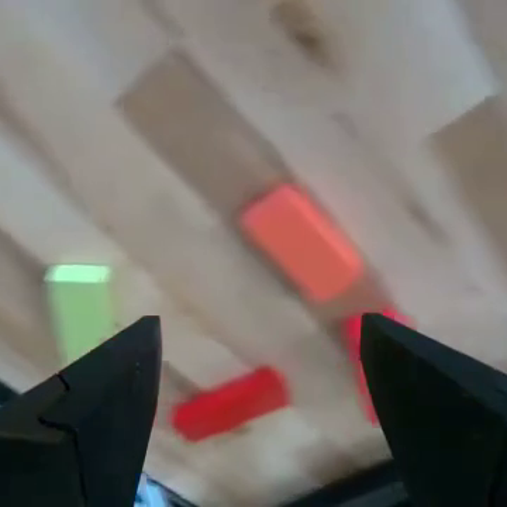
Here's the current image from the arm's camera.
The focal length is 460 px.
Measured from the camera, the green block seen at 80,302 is 24.3 centimeters away.
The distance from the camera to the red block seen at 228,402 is 29.0 centimeters.
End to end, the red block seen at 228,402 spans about 8.0 centimeters.
